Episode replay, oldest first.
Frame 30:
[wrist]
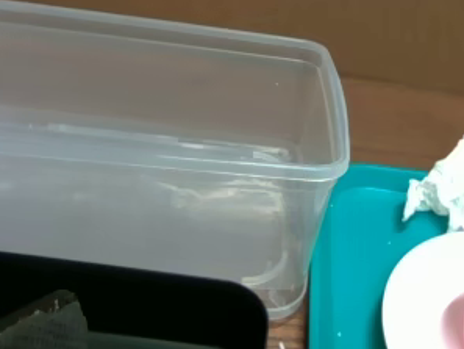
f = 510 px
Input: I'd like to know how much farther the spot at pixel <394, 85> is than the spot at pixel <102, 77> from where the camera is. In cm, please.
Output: 17.1cm
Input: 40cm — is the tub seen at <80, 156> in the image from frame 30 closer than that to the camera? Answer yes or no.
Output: yes
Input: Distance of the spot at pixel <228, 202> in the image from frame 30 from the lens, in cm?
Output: 26.4cm
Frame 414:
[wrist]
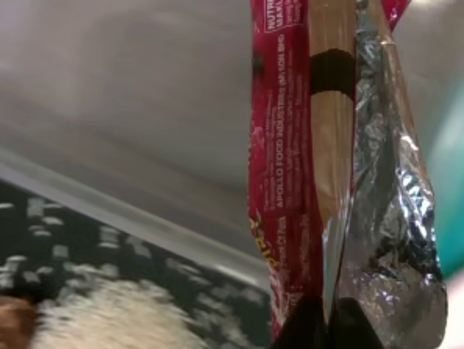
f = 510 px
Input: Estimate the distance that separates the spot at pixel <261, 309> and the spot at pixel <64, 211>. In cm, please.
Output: 13.1cm
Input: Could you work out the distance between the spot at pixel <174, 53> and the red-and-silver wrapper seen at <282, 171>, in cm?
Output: 22.4cm
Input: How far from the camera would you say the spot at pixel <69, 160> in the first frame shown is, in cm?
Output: 25.1cm
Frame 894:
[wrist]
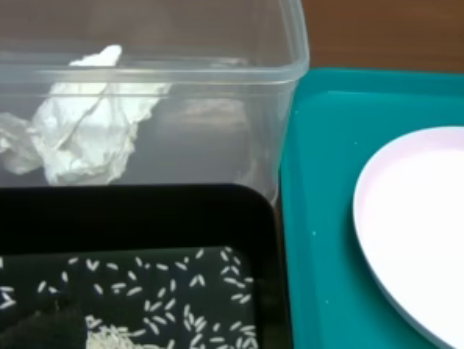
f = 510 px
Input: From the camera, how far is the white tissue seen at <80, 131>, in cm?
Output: 27.3cm
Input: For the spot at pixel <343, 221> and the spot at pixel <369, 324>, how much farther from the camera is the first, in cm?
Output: 5.0cm
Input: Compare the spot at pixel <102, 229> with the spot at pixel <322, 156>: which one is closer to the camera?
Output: the spot at pixel <102, 229>
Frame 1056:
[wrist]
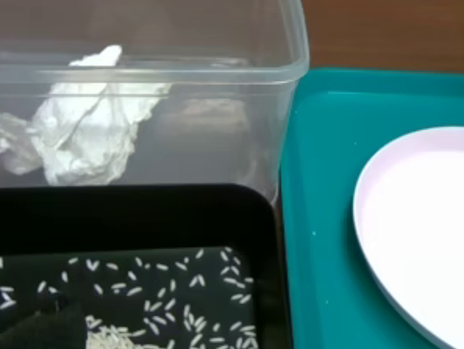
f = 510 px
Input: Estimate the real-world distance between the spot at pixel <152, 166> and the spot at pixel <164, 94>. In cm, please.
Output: 5.6cm
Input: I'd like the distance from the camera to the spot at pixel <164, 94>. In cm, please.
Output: 24.6cm
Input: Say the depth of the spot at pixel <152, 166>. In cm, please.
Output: 28.9cm
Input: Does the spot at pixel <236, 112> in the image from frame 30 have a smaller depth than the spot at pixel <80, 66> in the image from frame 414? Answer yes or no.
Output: no
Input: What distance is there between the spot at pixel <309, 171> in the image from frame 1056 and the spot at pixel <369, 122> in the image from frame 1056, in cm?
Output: 7.6cm
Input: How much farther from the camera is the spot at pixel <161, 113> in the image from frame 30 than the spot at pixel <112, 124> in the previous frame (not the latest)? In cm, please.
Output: 16.9cm
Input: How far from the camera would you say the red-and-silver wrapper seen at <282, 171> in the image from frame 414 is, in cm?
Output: 10.0cm
